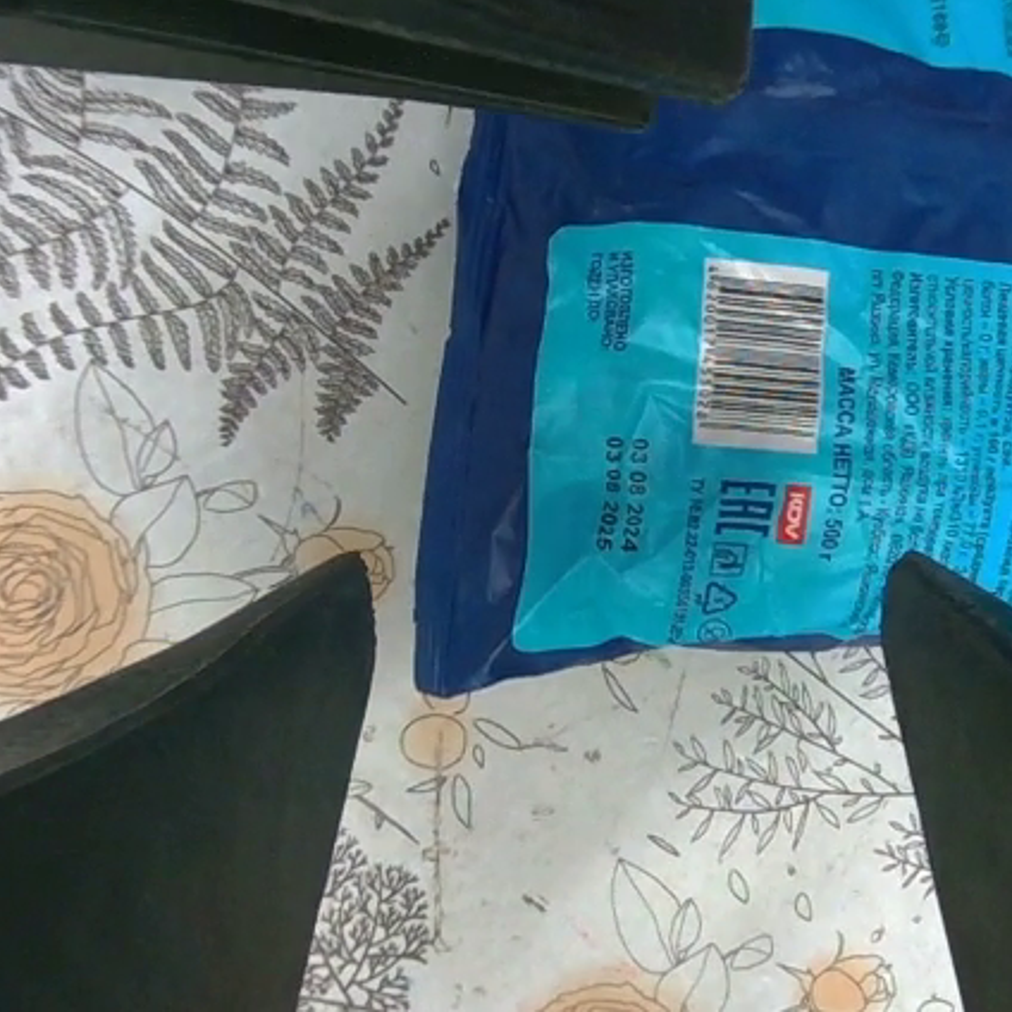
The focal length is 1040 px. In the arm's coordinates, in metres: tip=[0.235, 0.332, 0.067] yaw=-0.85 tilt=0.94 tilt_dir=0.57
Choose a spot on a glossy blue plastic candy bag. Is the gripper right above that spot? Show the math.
Glossy blue plastic candy bag: at (905, 309)
Where the gripper would land: (598, 567)
Gap right in the image ≈ 0.053 m
Gap up in the image ≈ 0.044 m
Image right, in the arm's axes = (cos(yaw), sin(yaw)) = (cos(-0.85), sin(-0.85)) = (0.660, -0.751)
Image up, in the arm's axes = (-sin(yaw), cos(yaw)) = (0.751, 0.660)
Move = gap right × image right + gap up × image up = 0.053 × (0.660, -0.751) + 0.044 × (0.751, 0.660) = (0.068, -0.011) m
New position = tip + move = (0.235, 0.332) + (0.068, -0.011) = (0.303, 0.321) m
Distance to move = √(0.068² + (-0.011)²) = 0.069 m
Lined up (within 0.02 m)? 0.069 ≥ 0.02, so no
